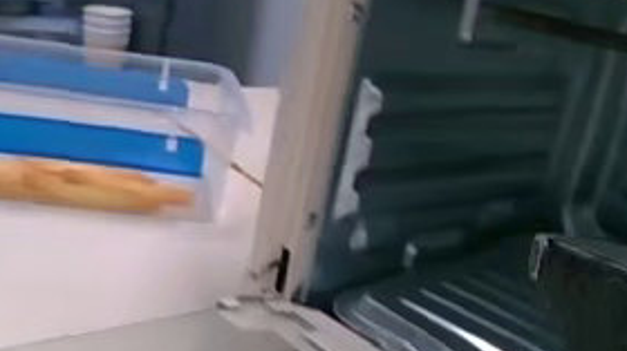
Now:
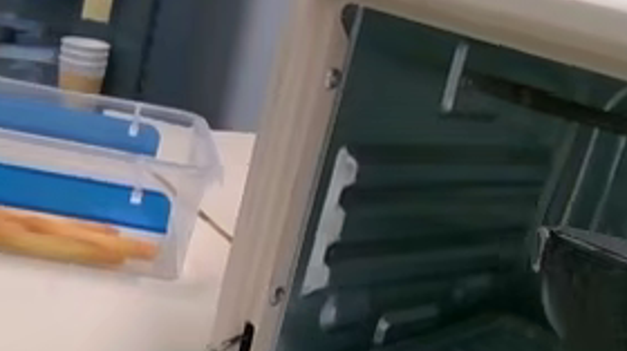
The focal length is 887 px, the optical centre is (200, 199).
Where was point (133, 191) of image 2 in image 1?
[167, 138]
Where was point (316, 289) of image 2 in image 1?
[347, 214]
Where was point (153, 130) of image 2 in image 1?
[182, 84]
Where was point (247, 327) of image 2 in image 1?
[283, 252]
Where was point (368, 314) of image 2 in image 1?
[396, 238]
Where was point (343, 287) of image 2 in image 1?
[372, 212]
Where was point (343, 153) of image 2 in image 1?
[367, 84]
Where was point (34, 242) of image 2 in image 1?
[75, 193]
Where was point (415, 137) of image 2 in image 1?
[435, 67]
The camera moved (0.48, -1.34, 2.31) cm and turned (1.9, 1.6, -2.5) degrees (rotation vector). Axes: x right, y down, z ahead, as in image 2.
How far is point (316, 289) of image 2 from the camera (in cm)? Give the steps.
In image 1: (347, 214)
Lens distortion: small
With the camera's turn undone = (347, 214) rotated by (-1.9, -1.6, 2.5) degrees = (320, 249)
Shift in y = 249 − 289 = -40 px
Pixels from centre = 249 − 199 = 50 px
Depth = (focal length × move down − pixels from centre × move ahead) ÷ shift = (887 × (-1.34) − 50 × 2.31) ÷ (-40) = (-1188.58 − 115.5) ÷ (-40) = -1304.08 ÷ (-40) = 32.6 cm
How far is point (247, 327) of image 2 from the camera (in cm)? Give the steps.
In image 1: (283, 252)
Lens distortion: small
With the camera's turn undone = (283, 252) rotated by (-1.9, -1.6, 2.5) degrees = (255, 284)
Shift in y = 284 − 327 = -43 px
Pixels from centre = 284 − 199 = 85 px
Depth = (focal length × move down − pixels from centre × move ahead) ÷ shift = (887 × (-1.34) − 85 × 2.31) ÷ (-43) = (-1188.58 − 196.35) ÷ (-43) = -1384.93 ÷ (-43) = 32.2 cm
